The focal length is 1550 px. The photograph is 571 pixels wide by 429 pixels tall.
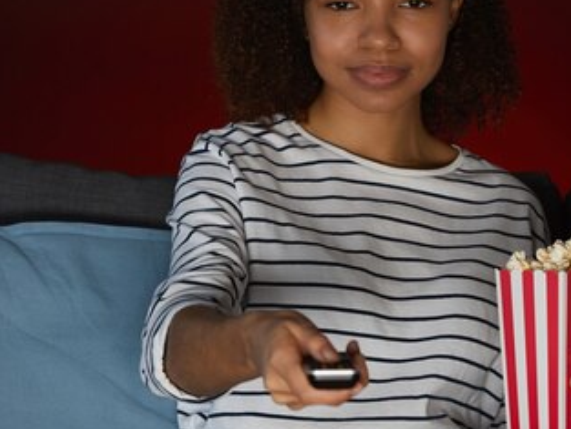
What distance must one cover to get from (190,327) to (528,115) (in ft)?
7.33

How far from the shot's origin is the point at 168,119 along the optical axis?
358 centimetres

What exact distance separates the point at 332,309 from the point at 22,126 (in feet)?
5.81

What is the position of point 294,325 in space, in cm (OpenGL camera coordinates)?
(1, -9, -133)

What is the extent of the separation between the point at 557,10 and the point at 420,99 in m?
1.37

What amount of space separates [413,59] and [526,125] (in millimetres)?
1637

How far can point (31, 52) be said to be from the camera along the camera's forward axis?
3.53m

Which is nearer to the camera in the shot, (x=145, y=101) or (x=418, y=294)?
(x=418, y=294)

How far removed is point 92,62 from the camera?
3546 mm

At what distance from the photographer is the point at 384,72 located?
6.79 feet

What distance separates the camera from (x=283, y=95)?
2.21 m

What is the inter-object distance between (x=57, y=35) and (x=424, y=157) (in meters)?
1.55

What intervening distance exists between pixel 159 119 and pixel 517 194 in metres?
1.50

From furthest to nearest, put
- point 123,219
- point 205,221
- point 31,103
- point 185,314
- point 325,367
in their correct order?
point 31,103, point 123,219, point 205,221, point 185,314, point 325,367

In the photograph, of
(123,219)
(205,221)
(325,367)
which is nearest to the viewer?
(325,367)

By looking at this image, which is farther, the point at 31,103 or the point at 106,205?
the point at 31,103

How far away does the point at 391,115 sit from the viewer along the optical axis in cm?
213

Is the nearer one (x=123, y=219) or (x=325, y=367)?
(x=325, y=367)

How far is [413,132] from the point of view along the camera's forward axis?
2.19 m

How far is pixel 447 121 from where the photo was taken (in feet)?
7.99

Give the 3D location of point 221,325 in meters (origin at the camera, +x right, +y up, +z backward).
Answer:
(-0.06, -0.11, -1.50)

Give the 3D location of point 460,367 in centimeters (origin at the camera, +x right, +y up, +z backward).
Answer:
(22, -19, -195)

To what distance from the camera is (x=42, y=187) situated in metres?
2.35
